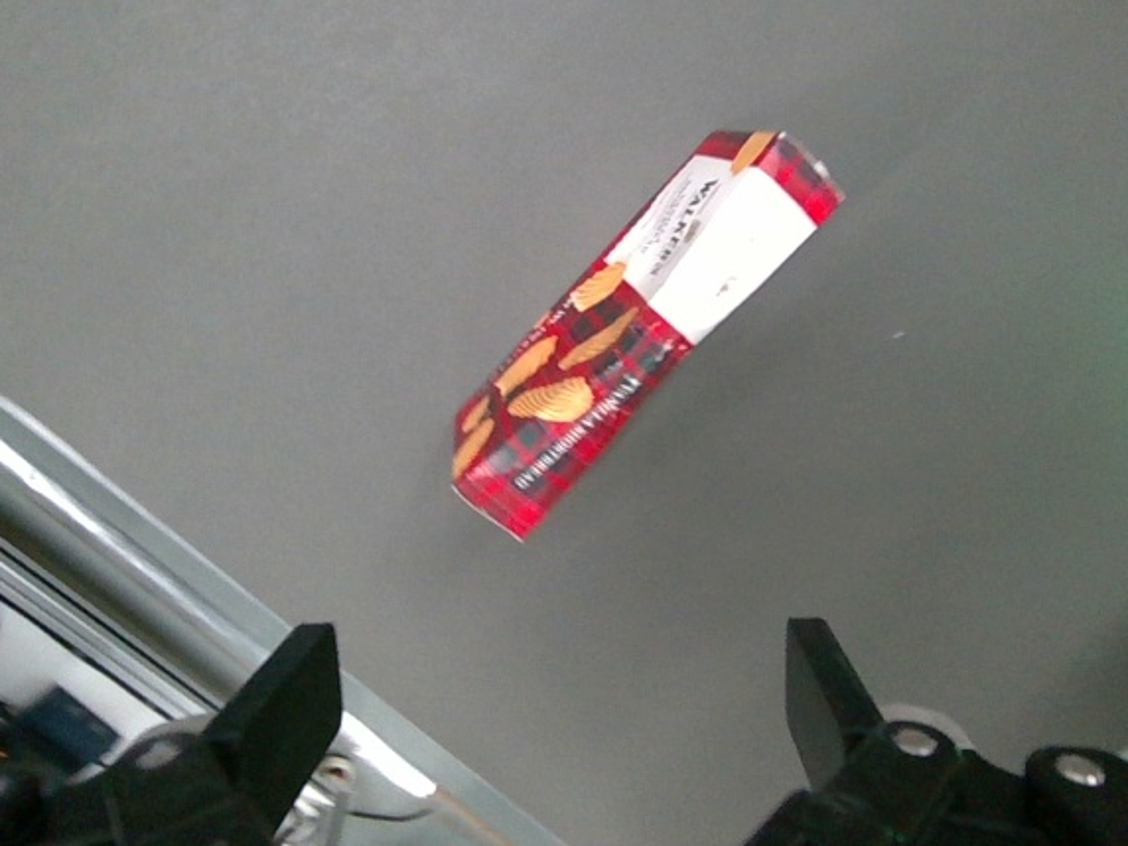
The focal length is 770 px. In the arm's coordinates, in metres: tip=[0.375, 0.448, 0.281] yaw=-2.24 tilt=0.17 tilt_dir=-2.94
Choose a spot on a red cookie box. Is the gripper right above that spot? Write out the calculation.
Red cookie box: at (635, 330)
Where the gripper would land: (525, 357)
Gap right in the image ≈ 0.047 m
Gap up in the image ≈ 0.026 m
Image right, in the arm's axes = (cos(yaw), sin(yaw)) = (cos(-2.24), sin(-2.24)) = (-0.620, -0.784)
Image up, in the arm's axes = (-sin(yaw), cos(yaw)) = (0.784, -0.620)
Move = gap right × image right + gap up × image up = 0.047 × (-0.620, -0.784) + 0.026 × (0.784, -0.620) = (-0.009, -0.053) m
New position = tip + move = (0.375, 0.448) + (-0.009, -0.053) = (0.366, 0.395) m
Distance to move = √((-0.009)² + (-0.053)²) = 0.054 m
Lined up (within 0.02 m)? 0.054 ≥ 0.02, so no
